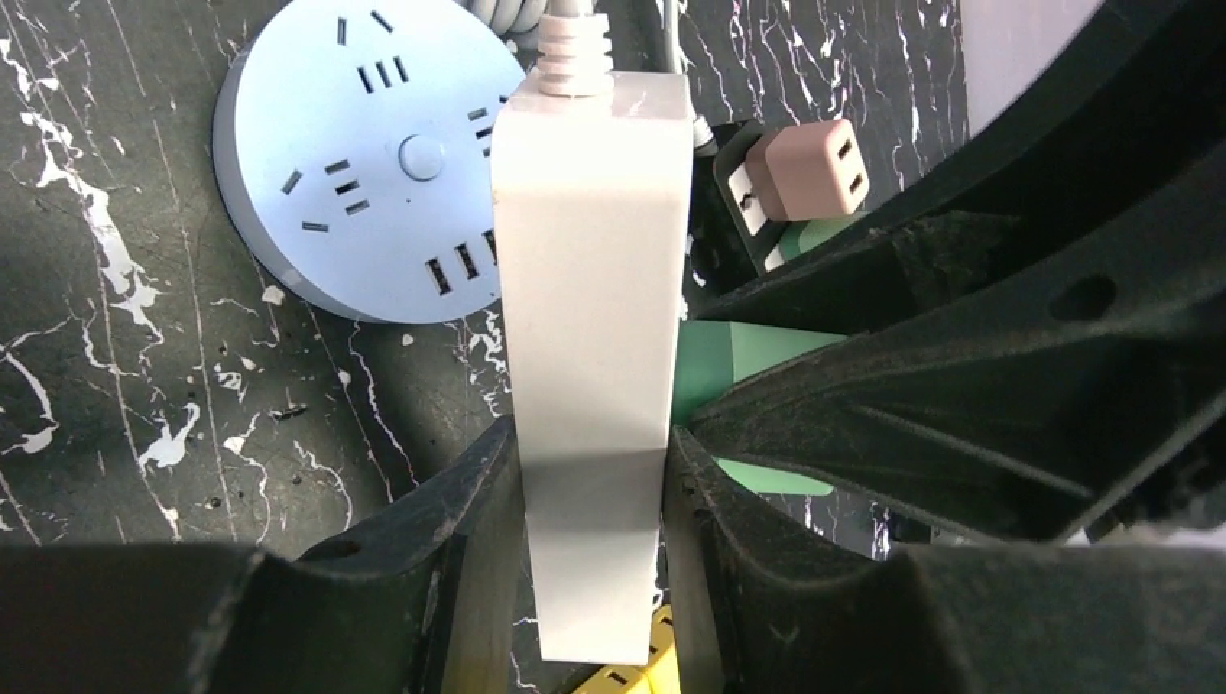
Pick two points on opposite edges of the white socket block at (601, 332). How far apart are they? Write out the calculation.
True size ≈ 3.0 cm
Edge pixels: (504, 327), (677, 336)
Size in pixels = sqrt((677 - 504)^2 + (336 - 327)^2) = 173 px
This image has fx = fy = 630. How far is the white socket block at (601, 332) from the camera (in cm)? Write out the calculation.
Depth = focal length * true size / size in pixels = 630 * 3.0 / 173 = 10.9 cm
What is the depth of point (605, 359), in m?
0.113
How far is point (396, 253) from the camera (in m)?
0.200
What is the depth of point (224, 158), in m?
0.176
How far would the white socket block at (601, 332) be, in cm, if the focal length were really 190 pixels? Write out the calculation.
Depth = focal length * true size / size in pixels = 190 * 3.0 / 173 = 3.3 cm
